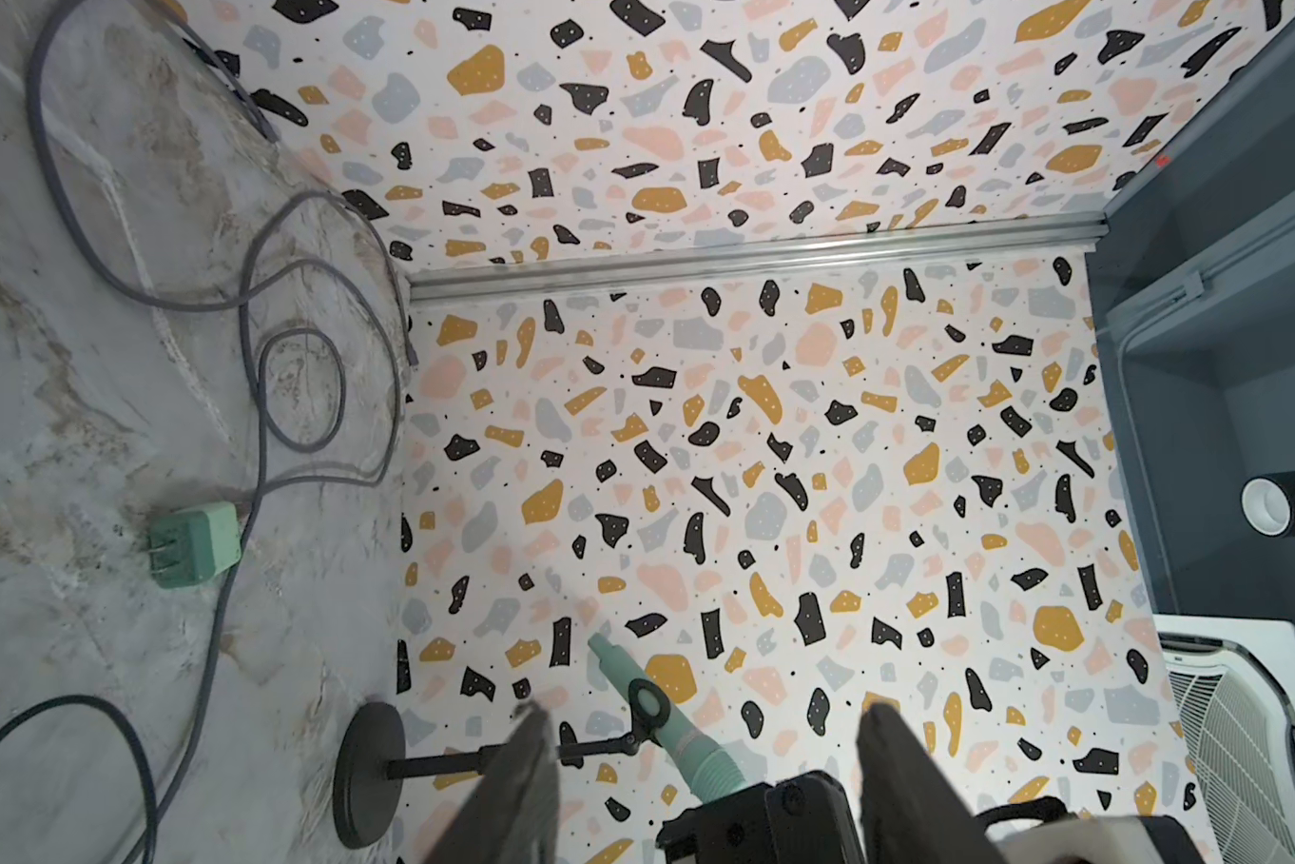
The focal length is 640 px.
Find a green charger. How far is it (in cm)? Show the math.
Pixel: (195, 539)
Opposite edges: (187, 509), (201, 583)
Apparent size = √((201 − 187)² + (583 − 509)²) = 75 px
Real size ≈ 4.3 cm
Depth = focal length × real size ÷ apparent size = 640 × 4.3 ÷ 75 = 36.7 cm
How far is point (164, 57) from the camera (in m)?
0.435
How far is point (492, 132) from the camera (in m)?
0.613
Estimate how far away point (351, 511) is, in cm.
62.4
